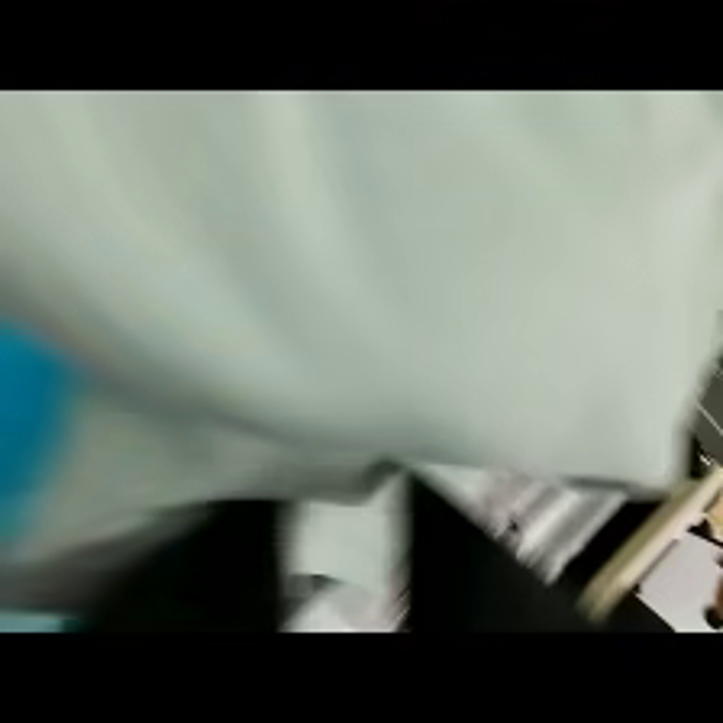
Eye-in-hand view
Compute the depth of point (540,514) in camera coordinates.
399 mm from the camera.
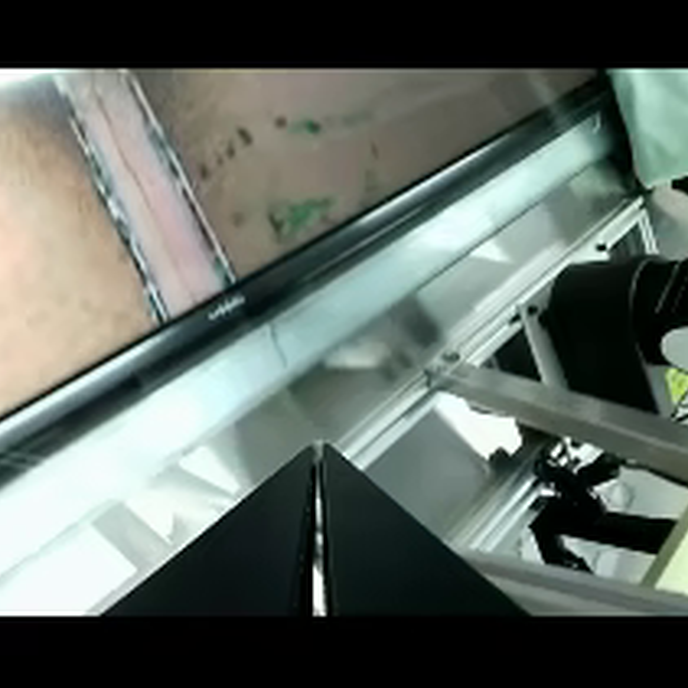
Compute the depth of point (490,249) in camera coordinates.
639 mm from the camera.
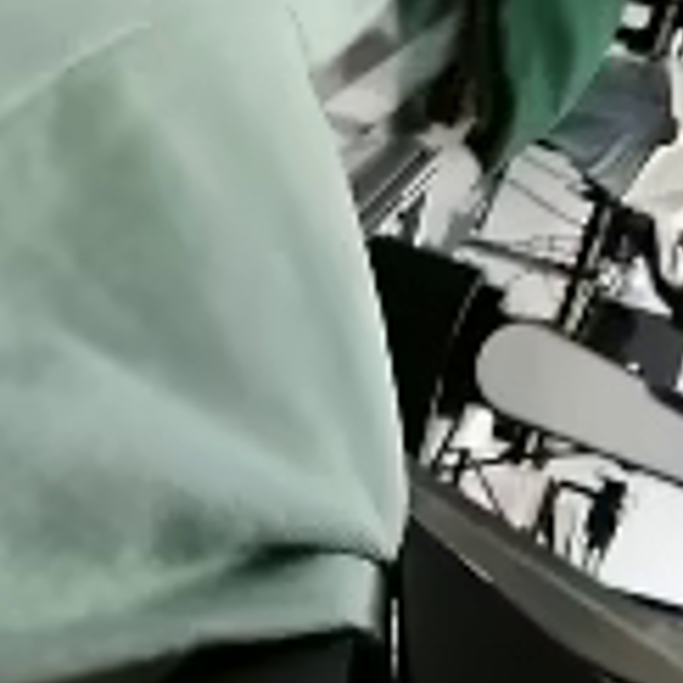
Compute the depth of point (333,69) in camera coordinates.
700 mm from the camera.
